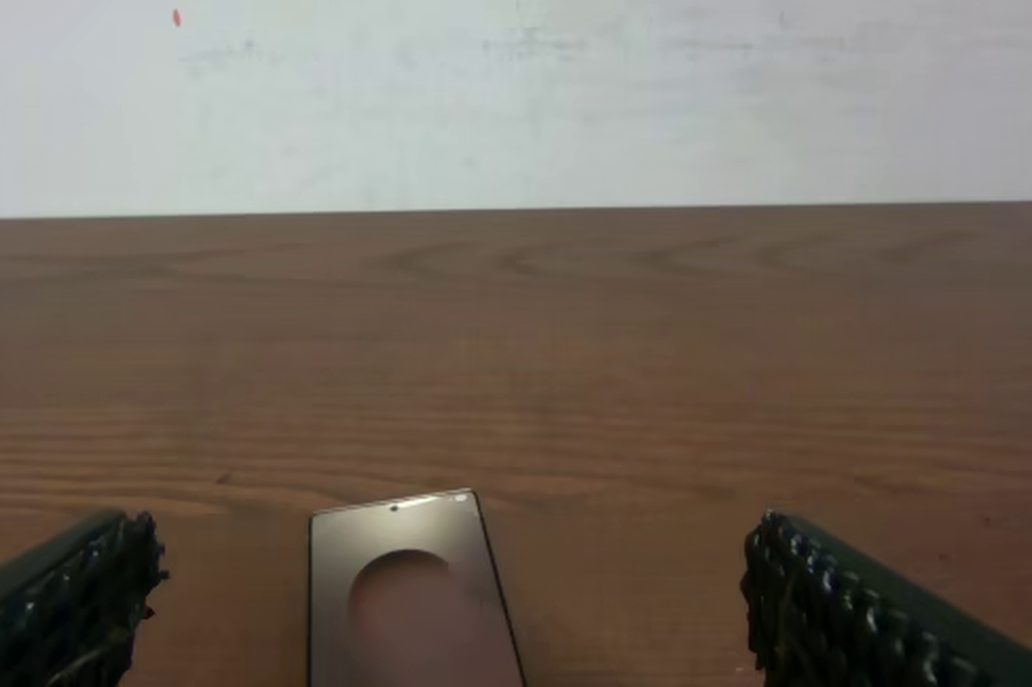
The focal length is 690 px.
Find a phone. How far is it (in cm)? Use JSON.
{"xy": [409, 614], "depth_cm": 27.1}
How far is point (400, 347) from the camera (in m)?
0.43
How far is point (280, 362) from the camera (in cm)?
41.5
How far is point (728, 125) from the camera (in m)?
0.58
